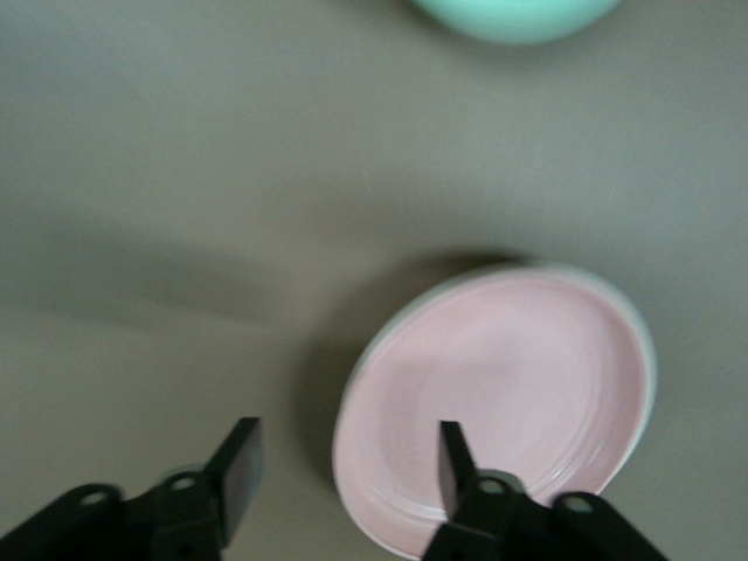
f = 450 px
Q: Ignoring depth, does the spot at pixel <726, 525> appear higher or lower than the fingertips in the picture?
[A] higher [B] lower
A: B
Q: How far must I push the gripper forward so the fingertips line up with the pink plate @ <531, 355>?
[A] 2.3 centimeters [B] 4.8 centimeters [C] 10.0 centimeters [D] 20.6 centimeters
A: C
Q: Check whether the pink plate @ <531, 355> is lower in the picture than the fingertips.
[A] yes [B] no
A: B
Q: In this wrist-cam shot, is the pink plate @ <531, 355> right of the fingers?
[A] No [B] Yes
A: B
